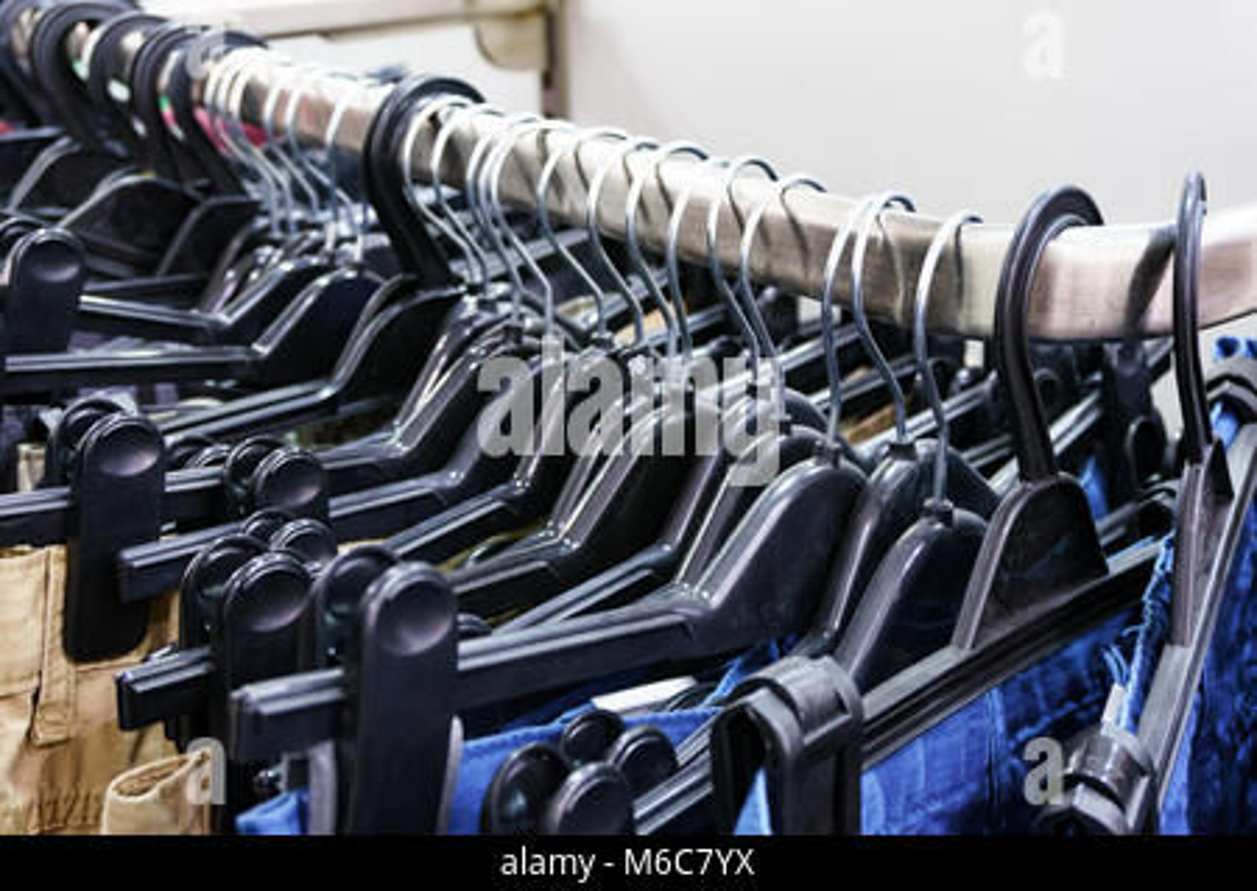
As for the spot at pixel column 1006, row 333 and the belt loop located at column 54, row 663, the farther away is the belt loop located at column 54, row 663.
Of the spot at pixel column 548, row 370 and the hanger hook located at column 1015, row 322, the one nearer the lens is the hanger hook located at column 1015, row 322.
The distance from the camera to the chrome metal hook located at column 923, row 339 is 71.1 cm.
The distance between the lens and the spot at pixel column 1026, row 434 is 72.2 cm.
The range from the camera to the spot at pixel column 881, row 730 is 67.7 cm.
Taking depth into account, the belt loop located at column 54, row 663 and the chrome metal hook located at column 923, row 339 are 30.3 cm apart.
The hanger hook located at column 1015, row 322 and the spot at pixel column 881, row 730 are 11.7 cm apart.
